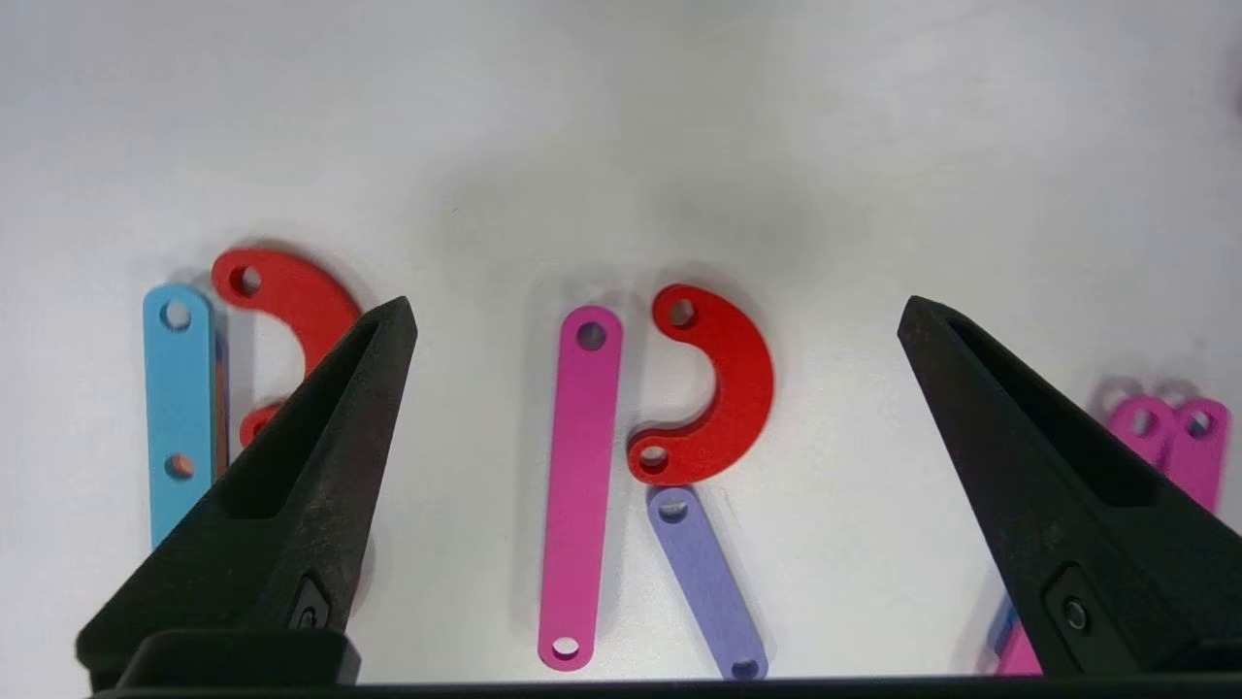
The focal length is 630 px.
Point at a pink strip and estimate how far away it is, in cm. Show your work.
Location: (588, 367)
Endpoints: (549, 486), (608, 491)
Apparent size = sqrt((608 - 549)^2 + (491 - 486)^2) = 59 px
True size: about 2.0 cm
Distance = focal length * true size / apparent size = 630 * 2.0 / 59 = 21.4 cm
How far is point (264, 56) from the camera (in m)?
0.191
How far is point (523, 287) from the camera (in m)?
0.206
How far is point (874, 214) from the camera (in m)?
0.204
